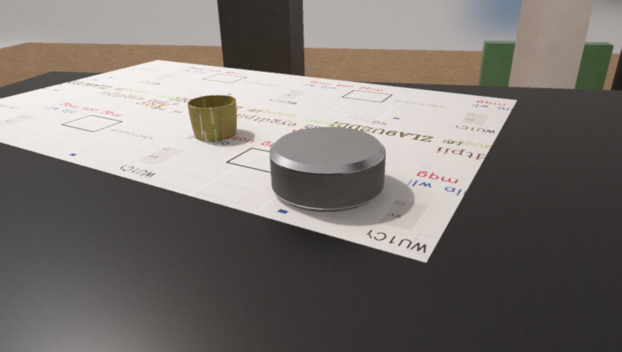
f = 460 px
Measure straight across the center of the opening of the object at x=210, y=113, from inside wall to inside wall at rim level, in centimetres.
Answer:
about 4 centimeters
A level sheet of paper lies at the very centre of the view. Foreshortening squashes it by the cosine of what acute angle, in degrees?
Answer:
about 65°
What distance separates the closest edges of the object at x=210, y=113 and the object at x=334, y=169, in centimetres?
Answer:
about 10 centimeters
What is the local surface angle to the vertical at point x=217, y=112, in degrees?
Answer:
about 1°
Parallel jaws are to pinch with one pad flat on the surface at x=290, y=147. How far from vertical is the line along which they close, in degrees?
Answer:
about 0°
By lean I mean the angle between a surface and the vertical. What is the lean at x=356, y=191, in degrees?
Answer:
about 0°
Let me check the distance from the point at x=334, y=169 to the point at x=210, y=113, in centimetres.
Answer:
about 18 centimeters
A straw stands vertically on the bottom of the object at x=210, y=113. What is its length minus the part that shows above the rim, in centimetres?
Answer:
about 3 centimeters
